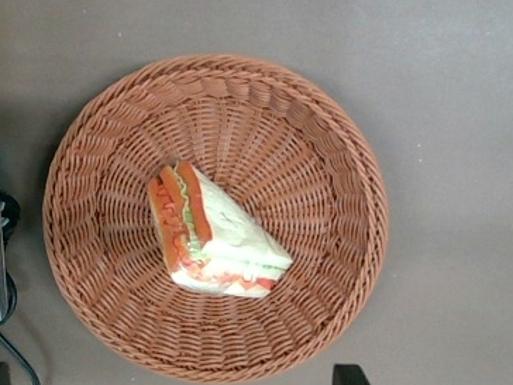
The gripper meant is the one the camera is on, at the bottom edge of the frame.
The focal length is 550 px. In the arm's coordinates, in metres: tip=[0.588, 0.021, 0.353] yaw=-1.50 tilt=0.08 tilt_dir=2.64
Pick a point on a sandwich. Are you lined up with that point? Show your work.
Sandwich: at (213, 230)
Spot straight below the gripper: (216, 169)
Offset right in the picture ≈ 0.002 m
Offset up in the picture ≈ -0.027 m
Picture right, in the arm's axes = (cos(yaw), sin(yaw)) = (cos(-1.50), sin(-1.50)) = (0.071, -0.997)
Picture up, in the arm's axes = (-sin(yaw), cos(yaw)) = (0.997, 0.071)
Move = offset right × picture right + offset up × picture up = 0.002 × (0.071, -0.997) + (-0.027) × (0.997, 0.071) = (-0.027, -0.004) m
Goal = tip + move = (0.588, 0.021) + (-0.027, -0.004) = (0.561, 0.017) m
Distance to move = √((-0.027)² + (-0.004)²) = 0.027 m
Lined up (within 0.02 m)? 0.027 ≥ 0.02, so no
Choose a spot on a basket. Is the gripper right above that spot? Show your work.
Basket: at (116, 133)
Spot straight below the gripper: (216, 169)
Offset right in the picture ≈ -0.087 m
Offset up in the picture ≈ 0.032 m
Picture right, in the arm's axes = (cos(yaw), sin(yaw)) = (cos(-1.50), sin(-1.50)) = (0.071, -0.997)
Picture up, in the arm's axes = (-sin(yaw), cos(yaw)) = (0.997, 0.071)
Move = offset right × picture right + offset up × picture up = -0.087 × (0.071, -0.997) + 0.032 × (0.997, 0.071) = (0.026, 0.089) m
Goal = tip + move = (0.588, 0.021) + (0.026, 0.089) = (0.614, 0.110) m
Distance to move = √(0.026² + 0.089²) = 0.093 m
Lined up (within 0.02 m)? 0.093 ≥ 0.02, so no
